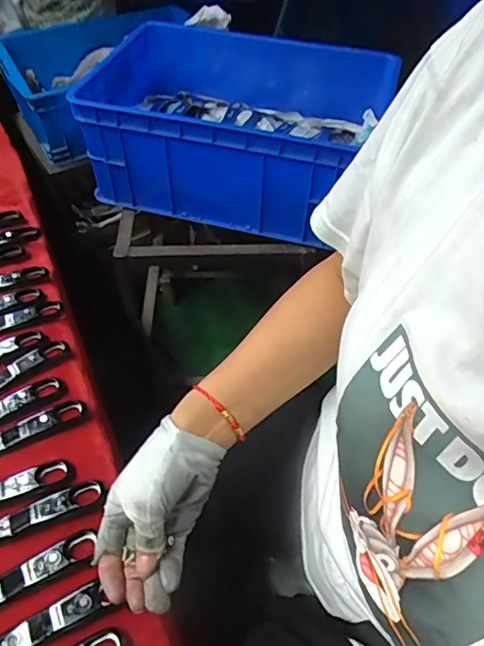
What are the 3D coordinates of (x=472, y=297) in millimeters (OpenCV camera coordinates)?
(102, -11, 219)

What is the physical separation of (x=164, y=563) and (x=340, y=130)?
2.925ft

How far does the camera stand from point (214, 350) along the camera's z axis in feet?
4.49

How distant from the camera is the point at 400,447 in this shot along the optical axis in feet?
0.84

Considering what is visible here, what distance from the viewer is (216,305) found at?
1408 millimetres

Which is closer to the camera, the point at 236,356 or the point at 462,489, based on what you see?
the point at 462,489

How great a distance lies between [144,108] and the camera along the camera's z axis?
103.5 cm

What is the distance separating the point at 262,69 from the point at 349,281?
83.8 cm

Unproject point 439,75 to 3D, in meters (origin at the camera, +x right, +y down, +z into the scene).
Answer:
(0.101, -0.127, 0.256)

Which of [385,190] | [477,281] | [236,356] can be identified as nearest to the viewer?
[477,281]

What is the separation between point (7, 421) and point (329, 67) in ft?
3.02

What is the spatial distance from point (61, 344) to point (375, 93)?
79.3 centimetres

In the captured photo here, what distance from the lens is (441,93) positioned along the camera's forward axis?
253 millimetres

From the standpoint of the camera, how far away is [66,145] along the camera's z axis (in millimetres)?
1113

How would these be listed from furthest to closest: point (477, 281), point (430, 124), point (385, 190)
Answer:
point (385, 190) > point (430, 124) > point (477, 281)

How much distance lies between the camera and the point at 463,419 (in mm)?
212

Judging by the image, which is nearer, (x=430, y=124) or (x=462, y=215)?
(x=462, y=215)

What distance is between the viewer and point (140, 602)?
0.37 metres

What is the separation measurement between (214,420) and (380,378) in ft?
0.60

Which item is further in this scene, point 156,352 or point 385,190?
point 156,352

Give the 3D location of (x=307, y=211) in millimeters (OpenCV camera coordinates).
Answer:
(112, -191, 854)

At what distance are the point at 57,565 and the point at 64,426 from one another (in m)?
0.14

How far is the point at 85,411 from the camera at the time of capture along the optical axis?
1.831ft
